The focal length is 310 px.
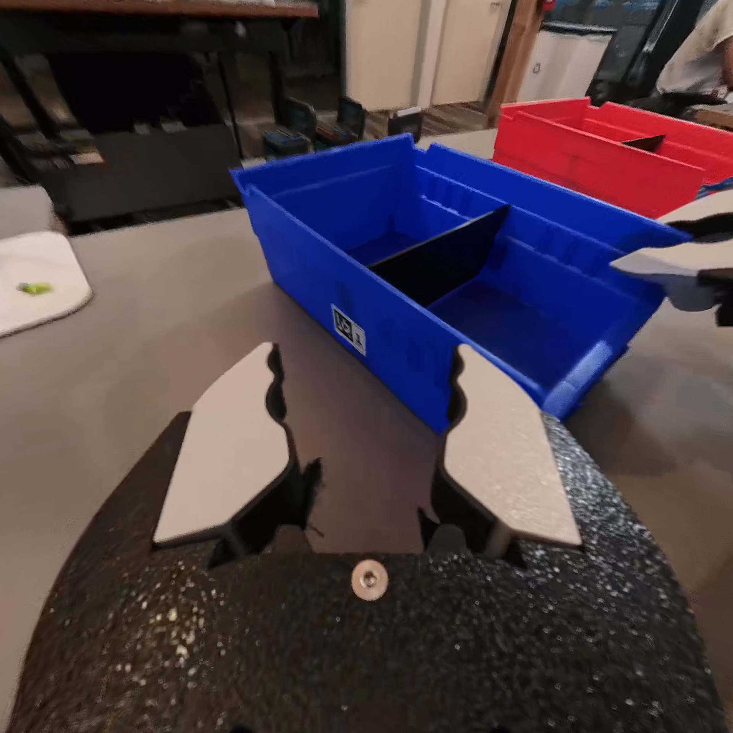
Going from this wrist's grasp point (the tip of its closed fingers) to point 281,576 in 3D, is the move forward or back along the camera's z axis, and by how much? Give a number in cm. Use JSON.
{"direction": "back", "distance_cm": 9.4}

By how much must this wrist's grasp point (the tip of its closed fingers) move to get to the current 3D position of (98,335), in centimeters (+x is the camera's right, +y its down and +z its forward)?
(-23.0, -1.8, 12.0)

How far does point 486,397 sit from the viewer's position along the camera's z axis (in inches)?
3.71

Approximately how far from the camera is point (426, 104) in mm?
3921

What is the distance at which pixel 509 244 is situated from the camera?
30.6 centimetres

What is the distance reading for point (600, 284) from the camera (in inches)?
10.34

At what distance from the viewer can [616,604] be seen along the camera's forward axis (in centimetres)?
5.0

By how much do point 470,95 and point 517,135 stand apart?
206.16 inches

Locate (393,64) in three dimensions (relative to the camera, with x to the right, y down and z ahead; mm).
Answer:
(312, -3451, 3512)

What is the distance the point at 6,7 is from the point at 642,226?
5.768 ft

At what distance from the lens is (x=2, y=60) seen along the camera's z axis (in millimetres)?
1136

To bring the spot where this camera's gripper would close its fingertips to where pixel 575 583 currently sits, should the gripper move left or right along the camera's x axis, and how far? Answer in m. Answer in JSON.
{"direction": "right", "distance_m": 0.035}

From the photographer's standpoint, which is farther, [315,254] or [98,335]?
[98,335]

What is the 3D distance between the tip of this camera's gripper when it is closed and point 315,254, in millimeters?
97

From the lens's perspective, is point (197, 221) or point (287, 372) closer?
point (287, 372)

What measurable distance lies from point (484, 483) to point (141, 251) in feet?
1.389

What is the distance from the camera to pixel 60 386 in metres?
0.229

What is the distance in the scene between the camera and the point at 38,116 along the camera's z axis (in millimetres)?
1276

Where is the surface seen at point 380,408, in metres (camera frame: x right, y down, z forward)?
(0.011, 0.032, 0.232)

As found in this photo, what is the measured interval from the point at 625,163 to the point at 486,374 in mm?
429

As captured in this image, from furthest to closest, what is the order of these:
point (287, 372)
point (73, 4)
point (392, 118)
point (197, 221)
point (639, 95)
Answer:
1. point (639, 95)
2. point (73, 4)
3. point (392, 118)
4. point (197, 221)
5. point (287, 372)

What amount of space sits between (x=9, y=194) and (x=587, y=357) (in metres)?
0.700

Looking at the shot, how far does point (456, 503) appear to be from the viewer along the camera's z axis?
70 millimetres

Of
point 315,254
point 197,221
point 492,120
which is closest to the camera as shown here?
point 315,254

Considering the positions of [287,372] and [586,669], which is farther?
[287,372]

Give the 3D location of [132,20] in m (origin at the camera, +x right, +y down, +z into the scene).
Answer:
(-0.826, -1.220, 1.084)

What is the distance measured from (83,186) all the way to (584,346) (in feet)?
2.086
